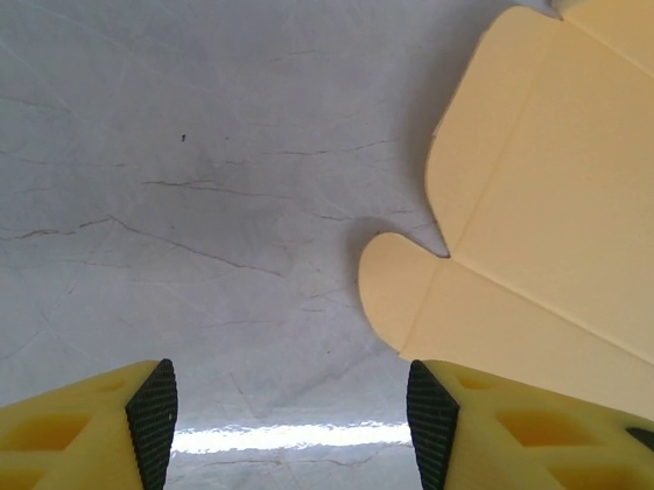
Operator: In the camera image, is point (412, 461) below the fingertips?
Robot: yes
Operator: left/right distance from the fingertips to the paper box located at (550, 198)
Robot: right 10.1cm
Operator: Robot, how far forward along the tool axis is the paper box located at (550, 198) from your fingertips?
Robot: 9.1cm
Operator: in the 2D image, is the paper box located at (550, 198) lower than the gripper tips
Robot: no
